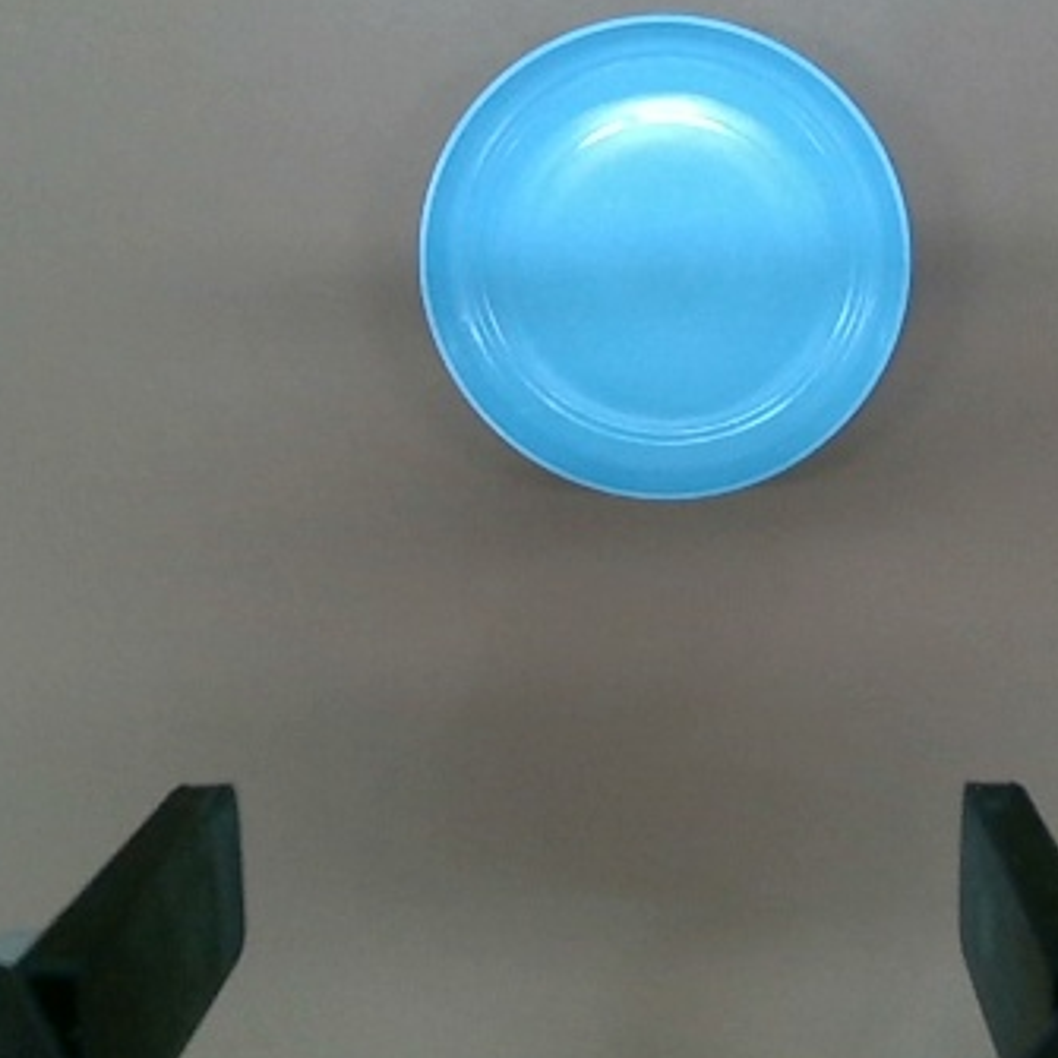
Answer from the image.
How wide must the gripper open to fit around the blue plate at (x=664, y=257) in centimeters? Answer: 19.9 cm
How far does the camera sit from the blue plate at (x=664, y=257) in centimeters? Answer: 51.3 cm
